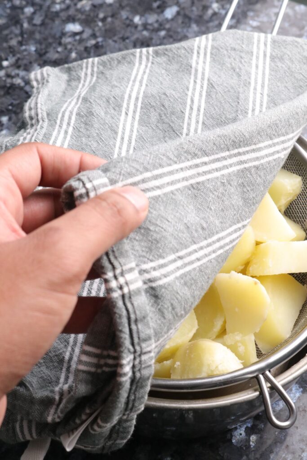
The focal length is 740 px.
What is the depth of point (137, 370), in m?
0.426
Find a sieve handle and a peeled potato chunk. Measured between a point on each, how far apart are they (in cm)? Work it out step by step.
Sieve handle: at (269, 404), depth ≈ 49.4 cm
Peeled potato chunk: at (203, 360), depth ≈ 50.8 cm
Offset across the image ≈ 5.1 cm
Depth offset = 50.8 − 49.4 = 1.4 cm
Distance = √(offset across the image² + depth offset²) = √(5.1² + 1.4²) = 5.3 cm
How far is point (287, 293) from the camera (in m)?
0.578
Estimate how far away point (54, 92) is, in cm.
64.0
